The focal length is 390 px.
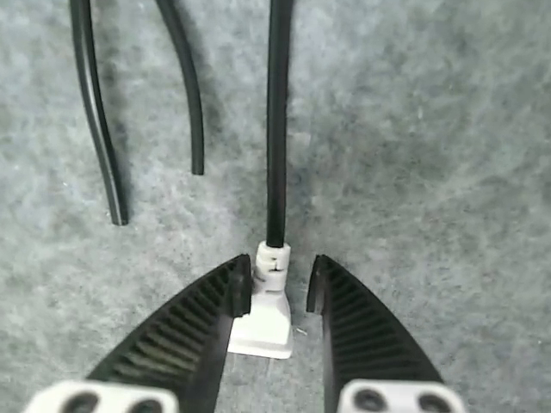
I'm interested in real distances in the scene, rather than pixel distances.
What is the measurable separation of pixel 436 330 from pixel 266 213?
0.244 feet

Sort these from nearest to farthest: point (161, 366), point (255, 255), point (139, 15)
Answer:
point (161, 366)
point (139, 15)
point (255, 255)

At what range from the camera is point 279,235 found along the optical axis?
0.121 meters

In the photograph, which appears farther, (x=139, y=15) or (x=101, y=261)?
(x=101, y=261)

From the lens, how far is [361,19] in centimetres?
10.3

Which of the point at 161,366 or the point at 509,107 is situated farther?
the point at 509,107

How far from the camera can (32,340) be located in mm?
144

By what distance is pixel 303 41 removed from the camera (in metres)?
0.106

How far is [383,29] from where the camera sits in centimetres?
10.4

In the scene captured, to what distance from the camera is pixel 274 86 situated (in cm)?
10.7

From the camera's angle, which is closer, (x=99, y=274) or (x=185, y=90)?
(x=185, y=90)

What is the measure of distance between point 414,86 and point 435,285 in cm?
6.6

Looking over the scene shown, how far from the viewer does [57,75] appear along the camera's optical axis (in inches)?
4.50

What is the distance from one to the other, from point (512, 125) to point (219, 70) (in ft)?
0.276

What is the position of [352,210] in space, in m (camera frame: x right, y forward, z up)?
(0.025, 0.122, -0.002)

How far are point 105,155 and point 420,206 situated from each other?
0.315ft

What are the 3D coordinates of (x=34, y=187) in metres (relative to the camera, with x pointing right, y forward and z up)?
(-0.076, 0.126, 0.005)

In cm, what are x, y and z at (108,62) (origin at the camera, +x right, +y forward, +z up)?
(-4.6, 11.1, 4.0)

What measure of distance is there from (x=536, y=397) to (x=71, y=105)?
0.195m

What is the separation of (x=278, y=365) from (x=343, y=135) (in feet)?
0.293

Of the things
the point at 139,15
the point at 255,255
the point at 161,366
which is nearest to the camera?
the point at 161,366

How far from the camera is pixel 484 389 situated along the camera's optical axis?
148 millimetres

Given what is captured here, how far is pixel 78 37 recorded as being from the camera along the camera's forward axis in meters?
0.100
